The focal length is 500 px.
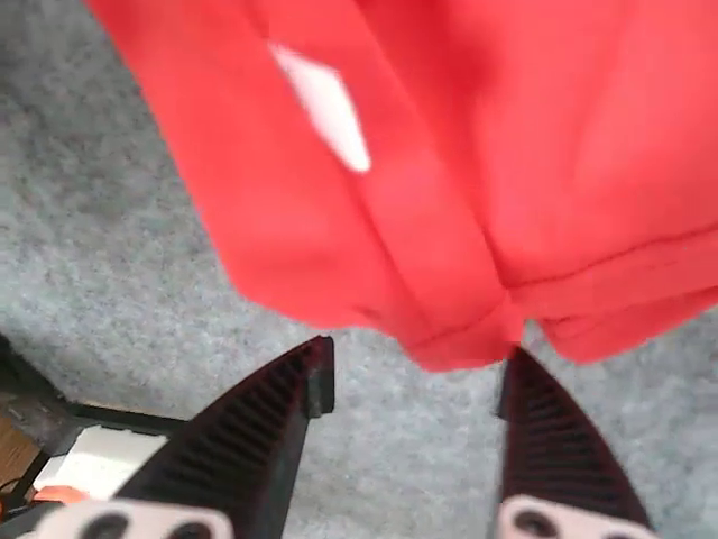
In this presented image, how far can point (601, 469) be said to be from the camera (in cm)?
8.5

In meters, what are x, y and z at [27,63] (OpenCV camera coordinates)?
(-0.092, -0.056, 0.136)

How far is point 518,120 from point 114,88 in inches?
4.24

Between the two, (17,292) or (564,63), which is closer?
(564,63)

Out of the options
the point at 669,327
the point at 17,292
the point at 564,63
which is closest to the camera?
the point at 564,63

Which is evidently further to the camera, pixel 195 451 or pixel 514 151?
pixel 514 151

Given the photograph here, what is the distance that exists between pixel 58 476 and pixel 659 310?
0.251 m

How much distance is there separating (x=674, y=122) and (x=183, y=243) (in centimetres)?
14.4

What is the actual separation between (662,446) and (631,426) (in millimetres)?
17

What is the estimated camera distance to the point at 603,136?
128 mm

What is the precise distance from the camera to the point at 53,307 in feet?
0.619

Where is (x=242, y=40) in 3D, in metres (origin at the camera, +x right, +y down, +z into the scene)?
(-0.032, -0.057, 0.126)

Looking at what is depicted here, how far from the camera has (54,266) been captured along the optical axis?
0.177 m

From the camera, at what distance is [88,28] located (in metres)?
0.128

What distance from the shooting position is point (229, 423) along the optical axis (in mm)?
97

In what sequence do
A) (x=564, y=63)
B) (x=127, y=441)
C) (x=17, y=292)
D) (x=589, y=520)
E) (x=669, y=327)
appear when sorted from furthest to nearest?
1. (x=127, y=441)
2. (x=17, y=292)
3. (x=669, y=327)
4. (x=564, y=63)
5. (x=589, y=520)

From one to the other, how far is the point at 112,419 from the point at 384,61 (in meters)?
0.194

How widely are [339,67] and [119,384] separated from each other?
161 millimetres

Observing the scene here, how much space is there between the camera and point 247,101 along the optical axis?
13.4 cm

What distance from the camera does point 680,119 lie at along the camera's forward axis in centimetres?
12.4

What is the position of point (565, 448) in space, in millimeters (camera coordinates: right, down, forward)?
(35, 32, 90)

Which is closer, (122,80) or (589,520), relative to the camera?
(589,520)

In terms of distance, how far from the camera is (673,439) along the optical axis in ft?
0.624
